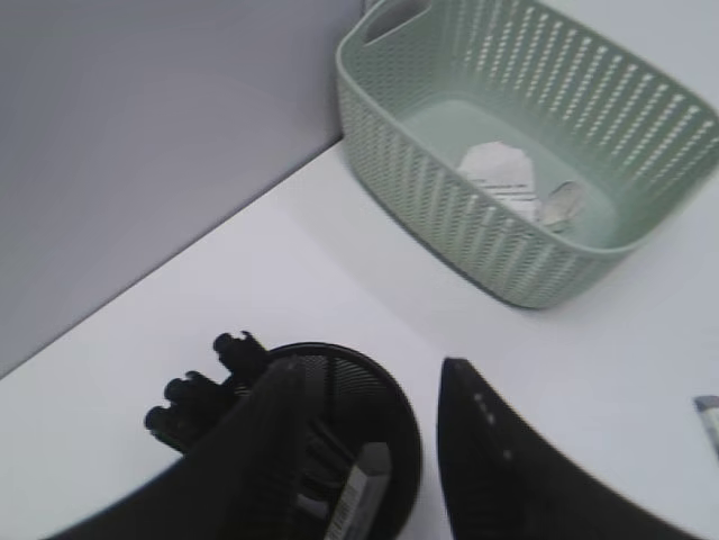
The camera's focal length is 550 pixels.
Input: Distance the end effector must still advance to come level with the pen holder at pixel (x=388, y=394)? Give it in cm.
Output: 7.6 cm
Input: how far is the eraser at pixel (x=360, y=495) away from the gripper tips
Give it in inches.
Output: 3.4 in
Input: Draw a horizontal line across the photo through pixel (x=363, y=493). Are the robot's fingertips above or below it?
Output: Above
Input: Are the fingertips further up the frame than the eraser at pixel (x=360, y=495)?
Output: Yes
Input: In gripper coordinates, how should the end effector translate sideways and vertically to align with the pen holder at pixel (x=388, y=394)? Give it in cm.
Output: 0.7 cm to the right and 4.9 cm down
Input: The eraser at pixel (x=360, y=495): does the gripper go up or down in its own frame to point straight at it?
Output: Down
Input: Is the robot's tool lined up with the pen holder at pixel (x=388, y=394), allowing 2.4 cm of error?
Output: No
